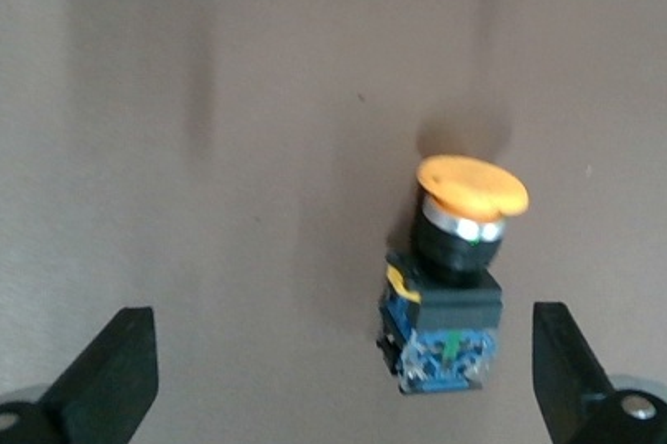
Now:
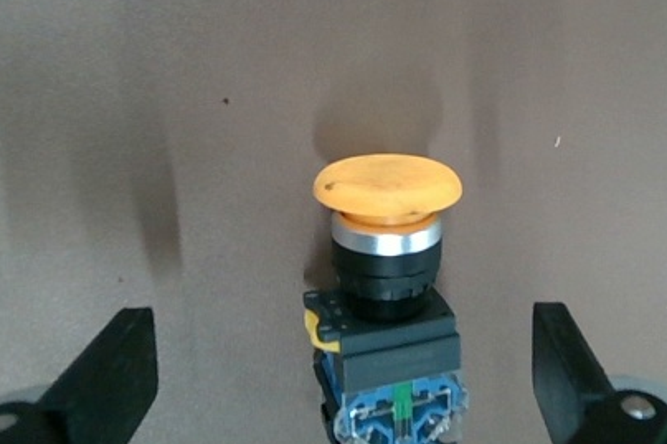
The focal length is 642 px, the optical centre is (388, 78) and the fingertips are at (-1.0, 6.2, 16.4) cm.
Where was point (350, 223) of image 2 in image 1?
[440, 206]
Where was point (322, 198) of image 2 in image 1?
[427, 186]
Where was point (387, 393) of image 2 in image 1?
[443, 337]
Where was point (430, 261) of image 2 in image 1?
[492, 247]
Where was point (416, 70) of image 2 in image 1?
[498, 100]
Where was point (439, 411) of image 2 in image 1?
[475, 357]
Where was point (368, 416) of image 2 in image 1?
[427, 351]
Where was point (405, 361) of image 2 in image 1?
[461, 316]
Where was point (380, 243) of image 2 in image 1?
[460, 226]
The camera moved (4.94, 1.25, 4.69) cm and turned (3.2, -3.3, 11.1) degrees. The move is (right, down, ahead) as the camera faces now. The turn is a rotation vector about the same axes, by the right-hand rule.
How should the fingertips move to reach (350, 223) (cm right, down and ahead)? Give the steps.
Same point in image 1: (440, 206)
Lens distortion: small
Without the rotation = (440, 206) rotated by (-3.2, 3.3, -11.1) degrees = (506, 228)
Disparity in x = 506 - 350 = 156 px
Pixels from centre = 506 - 388 = 118 px
Depth = (focal length * move right - pixels from centre * move ahead) / disparity = (642 * 4.94 - 118 * 4.69) / 156 = (3171.48 - 553.42) / 156 = 2618.06 / 156 = 16.8 cm
Right of the camera = (x - centre x) * depth / focal length = (350 - 388) * 16.8 / 642 = -1.0 cm
Down from the camera = (y - centre y) * depth / focal length = (223 - 78) * 16.8 / 642 = 3.8 cm
From the fingertips = (right, down, depth) - fingertips = (-1.0, 3.8, 16.8) - (-1.0, 6.2, 16.4) = (0.0, -2.4, 0.4) cm
Is that point where the fingertips would close? no
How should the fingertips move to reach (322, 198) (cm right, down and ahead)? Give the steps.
Same point in image 1: (427, 186)
Lens distortion: small
Without the rotation = (427, 186) rotated by (-3.2, 3.3, -11.1) degrees = (489, 210)
Disparity in x = 489 - 322 = 167 px
Pixels from centre = 489 - 388 = 101 px
Depth = (focal length * move right - pixels from centre * move ahead) / disparity = (642 * 4.94 - 101 * 4.69) / 167 = (3171.48 - 473.69) / 167 = 2697.79 / 167 = 16.2 cm
Right of the camera = (x - centre x) * depth / focal length = (322 - 388) * 16.2 / 642 = -1.7 cm
Down from the camera = (y - centre y) * depth / focal length = (198 - 78) * 16.2 / 642 = 3.0 cm
From the fingertips = (right, down, depth) - fingertips = (-1.7, 3.0, 16.2) - (-1.0, 6.2, 16.4) = (-0.7, -3.2, -0.2) cm
Is that point where the fingertips would close? no
